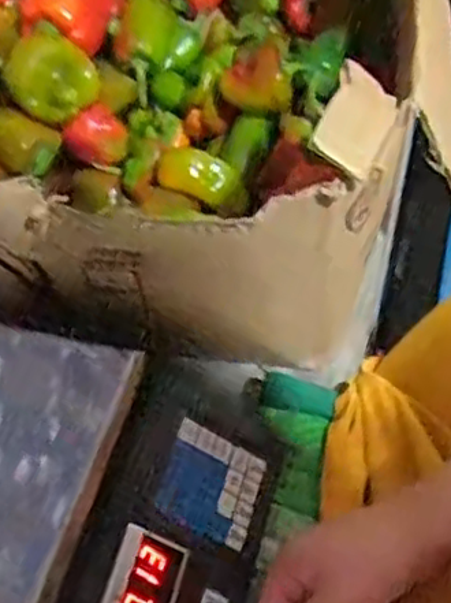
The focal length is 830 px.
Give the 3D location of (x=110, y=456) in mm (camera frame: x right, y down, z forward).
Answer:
(-60, 81, 441)

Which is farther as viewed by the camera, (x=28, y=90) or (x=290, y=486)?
(x=28, y=90)

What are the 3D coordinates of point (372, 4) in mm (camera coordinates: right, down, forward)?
(169, -338, 955)

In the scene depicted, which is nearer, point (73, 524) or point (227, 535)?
point (73, 524)

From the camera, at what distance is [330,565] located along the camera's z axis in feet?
1.574

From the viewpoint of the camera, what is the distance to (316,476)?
52.7 cm

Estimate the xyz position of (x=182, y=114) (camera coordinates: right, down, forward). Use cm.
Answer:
(-3.4, -15.1, 69.0)

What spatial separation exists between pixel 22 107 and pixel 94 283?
0.194 metres

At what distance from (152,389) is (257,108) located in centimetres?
24.2

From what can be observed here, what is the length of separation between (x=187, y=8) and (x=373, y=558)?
511 mm

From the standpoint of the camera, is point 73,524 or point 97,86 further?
point 97,86

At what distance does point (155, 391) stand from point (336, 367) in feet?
0.537

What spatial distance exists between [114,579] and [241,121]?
0.351 m

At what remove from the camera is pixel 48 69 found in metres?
0.606

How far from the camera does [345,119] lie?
0.431 m

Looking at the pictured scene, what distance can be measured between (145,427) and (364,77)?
0.227m

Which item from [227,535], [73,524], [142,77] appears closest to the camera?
[73,524]

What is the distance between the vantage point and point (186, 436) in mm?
478

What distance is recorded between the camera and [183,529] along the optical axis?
1.510 feet

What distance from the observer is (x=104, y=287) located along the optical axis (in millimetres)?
495

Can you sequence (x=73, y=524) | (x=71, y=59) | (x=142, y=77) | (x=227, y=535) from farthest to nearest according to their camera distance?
(x=142, y=77)
(x=71, y=59)
(x=227, y=535)
(x=73, y=524)

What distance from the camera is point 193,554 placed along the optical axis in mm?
459

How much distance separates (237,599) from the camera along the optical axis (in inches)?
18.27
